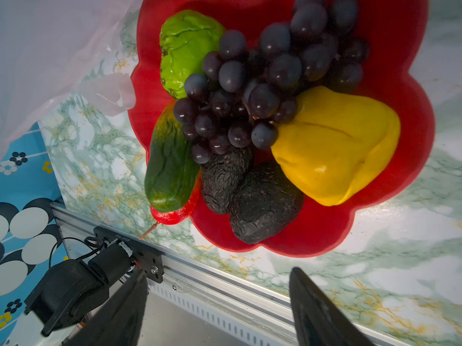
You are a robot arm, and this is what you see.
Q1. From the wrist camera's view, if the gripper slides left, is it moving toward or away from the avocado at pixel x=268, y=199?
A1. Away from.

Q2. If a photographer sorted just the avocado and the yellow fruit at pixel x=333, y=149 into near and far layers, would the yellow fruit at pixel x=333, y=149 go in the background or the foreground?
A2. The foreground.

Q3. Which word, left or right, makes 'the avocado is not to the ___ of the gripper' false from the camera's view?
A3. Right.

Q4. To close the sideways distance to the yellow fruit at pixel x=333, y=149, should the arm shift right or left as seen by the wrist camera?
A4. Right.

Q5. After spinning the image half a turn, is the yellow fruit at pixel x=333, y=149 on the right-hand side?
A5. No.

